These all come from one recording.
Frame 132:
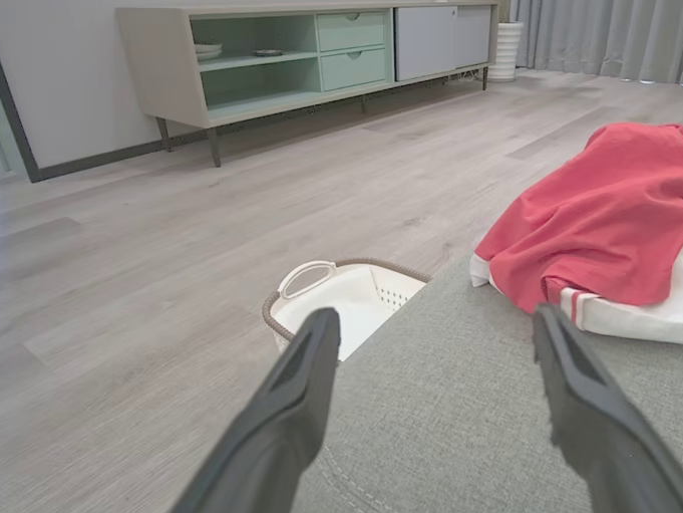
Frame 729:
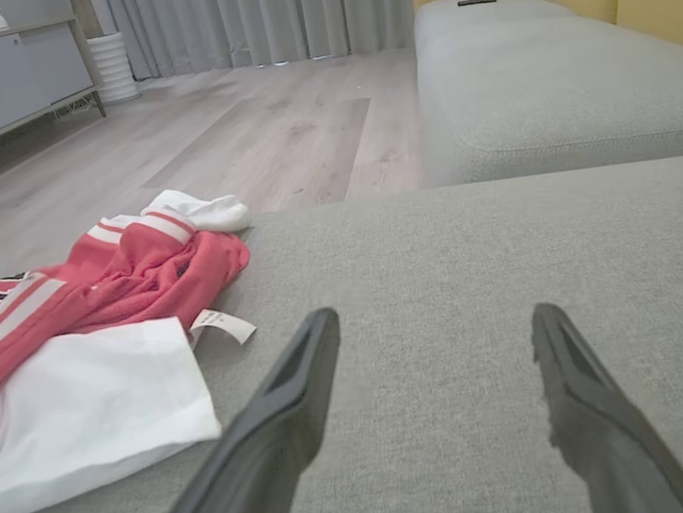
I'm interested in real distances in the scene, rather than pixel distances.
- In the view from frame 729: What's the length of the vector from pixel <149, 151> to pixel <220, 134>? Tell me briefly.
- Around 0.29 m, point to point.
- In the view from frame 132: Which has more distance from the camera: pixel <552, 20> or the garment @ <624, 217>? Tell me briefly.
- pixel <552, 20>
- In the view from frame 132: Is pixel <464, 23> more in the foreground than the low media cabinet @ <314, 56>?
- no
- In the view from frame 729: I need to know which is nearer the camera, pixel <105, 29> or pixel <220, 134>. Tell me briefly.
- Looks like pixel <220, 134>.
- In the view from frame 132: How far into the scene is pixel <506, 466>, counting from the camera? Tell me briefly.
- 0.23 m from the camera.
